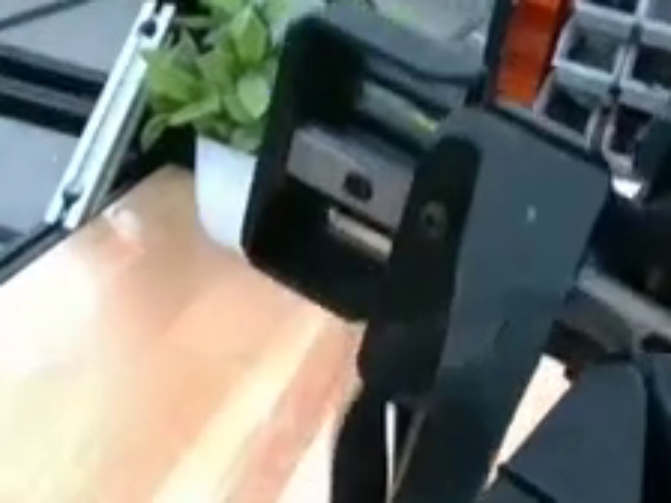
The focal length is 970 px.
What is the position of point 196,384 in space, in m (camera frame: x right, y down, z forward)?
(-0.061, 0.061, 0.474)

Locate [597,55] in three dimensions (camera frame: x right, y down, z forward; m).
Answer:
(0.562, -0.423, 2.027)

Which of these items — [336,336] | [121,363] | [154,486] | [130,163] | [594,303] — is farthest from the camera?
[130,163]

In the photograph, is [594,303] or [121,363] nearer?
[594,303]

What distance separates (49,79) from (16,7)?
8.170 feet

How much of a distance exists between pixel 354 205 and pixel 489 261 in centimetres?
5.1

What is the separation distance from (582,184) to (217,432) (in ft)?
1.07

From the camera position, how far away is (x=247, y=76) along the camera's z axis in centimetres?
49.2

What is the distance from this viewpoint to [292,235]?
0.19 metres

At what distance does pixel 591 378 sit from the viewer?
0.10 m

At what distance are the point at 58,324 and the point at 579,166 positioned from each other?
0.40 meters

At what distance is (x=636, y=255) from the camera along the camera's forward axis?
16.3cm

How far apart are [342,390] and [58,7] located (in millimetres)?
2892

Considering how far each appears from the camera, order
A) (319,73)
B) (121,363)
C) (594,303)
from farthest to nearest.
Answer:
(121,363)
(319,73)
(594,303)

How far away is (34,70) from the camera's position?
0.72 metres

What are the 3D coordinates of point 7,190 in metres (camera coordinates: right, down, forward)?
(-0.681, -0.134, 2.264)

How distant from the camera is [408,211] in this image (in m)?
0.16

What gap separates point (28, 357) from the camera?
0.48m

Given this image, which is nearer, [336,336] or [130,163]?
[336,336]

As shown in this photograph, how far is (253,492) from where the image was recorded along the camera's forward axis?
1.368 ft

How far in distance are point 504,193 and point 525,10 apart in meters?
2.33

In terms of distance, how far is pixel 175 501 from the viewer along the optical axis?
40.8 cm
